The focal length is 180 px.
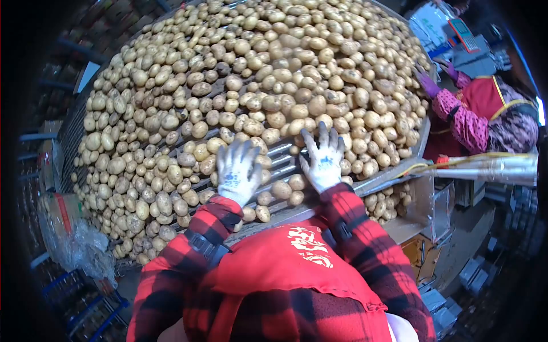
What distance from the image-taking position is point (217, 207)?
13.84 inches

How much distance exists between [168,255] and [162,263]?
24 mm

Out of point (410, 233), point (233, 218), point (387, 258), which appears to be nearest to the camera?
point (387, 258)

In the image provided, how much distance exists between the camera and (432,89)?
404 mm

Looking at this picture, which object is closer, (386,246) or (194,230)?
(386,246)

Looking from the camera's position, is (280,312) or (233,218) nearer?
(280,312)

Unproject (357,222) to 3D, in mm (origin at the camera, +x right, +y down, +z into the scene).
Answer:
(156, 87, 344)

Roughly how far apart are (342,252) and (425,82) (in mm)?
686

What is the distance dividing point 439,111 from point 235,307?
0.78 metres

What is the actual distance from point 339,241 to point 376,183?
0.23 meters

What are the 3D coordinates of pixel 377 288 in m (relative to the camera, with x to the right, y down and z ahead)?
(0.149, 0.169, 0.210)

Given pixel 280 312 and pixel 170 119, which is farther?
pixel 170 119

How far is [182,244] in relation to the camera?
0.994 ft

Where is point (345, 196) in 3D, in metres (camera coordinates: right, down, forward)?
(0.137, 0.035, 0.369)

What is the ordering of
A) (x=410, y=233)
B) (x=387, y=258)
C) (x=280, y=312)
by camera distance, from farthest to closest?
(x=410, y=233), (x=387, y=258), (x=280, y=312)

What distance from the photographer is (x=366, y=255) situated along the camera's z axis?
294mm

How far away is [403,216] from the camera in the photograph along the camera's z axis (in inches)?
27.61

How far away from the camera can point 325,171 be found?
1.356 feet

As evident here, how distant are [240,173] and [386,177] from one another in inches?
16.98

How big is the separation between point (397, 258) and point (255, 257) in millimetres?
259

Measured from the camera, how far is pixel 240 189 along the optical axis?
38.5 cm

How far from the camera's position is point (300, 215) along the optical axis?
0.47 metres

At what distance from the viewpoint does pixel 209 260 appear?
1.058 ft
